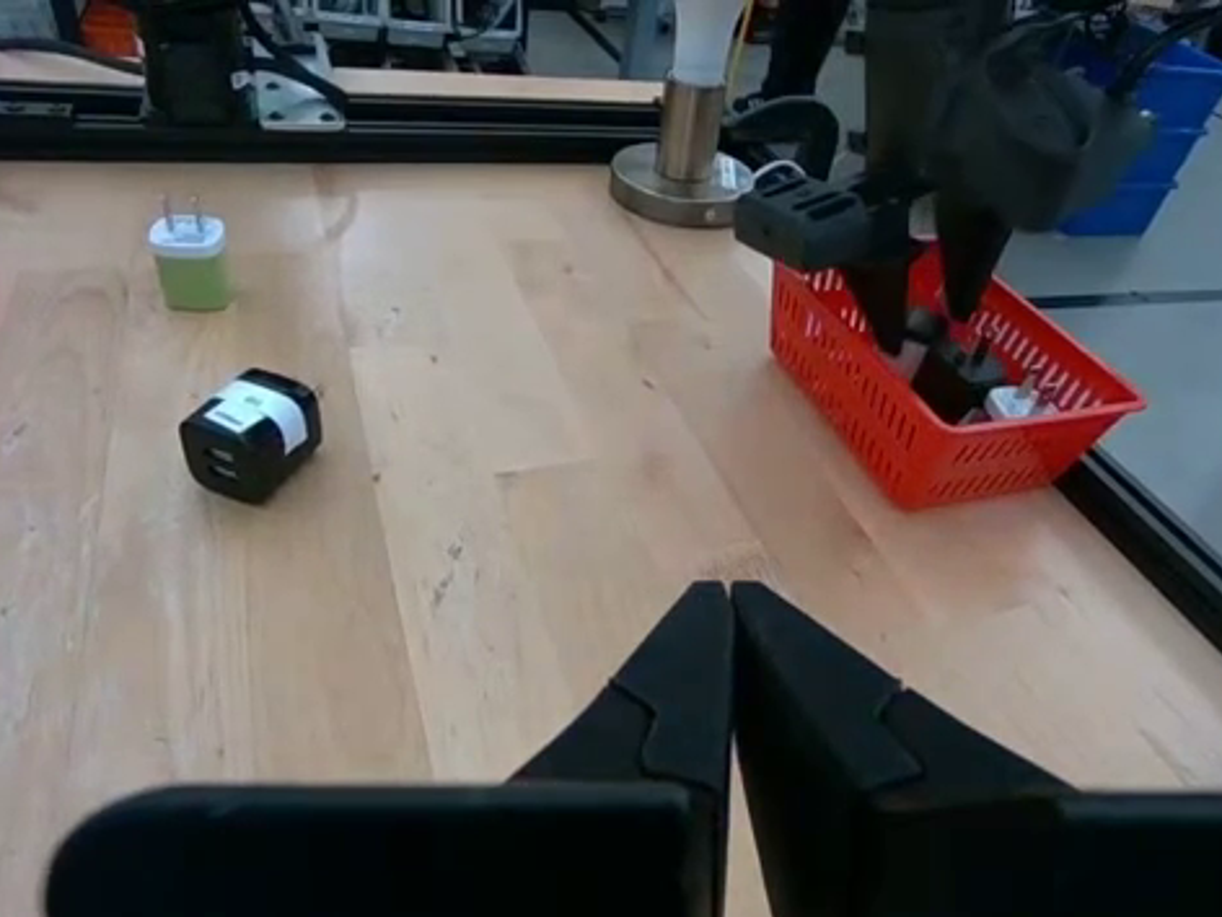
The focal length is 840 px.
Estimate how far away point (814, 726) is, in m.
0.066
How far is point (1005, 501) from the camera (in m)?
0.378
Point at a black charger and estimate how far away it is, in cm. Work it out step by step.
Location: (252, 436)
Endpoints: (201, 484), (302, 383)
Apparent span = √((302 - 201)² + (484 - 383)²) = 143 px
Physical span ≈ 5.1 cm
Depth = focal length × physical span / apparent span = 840 × 5.1 / 143 = 30.0 cm
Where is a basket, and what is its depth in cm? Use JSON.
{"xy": [935, 462], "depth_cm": 33.1}
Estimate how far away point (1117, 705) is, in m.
0.299
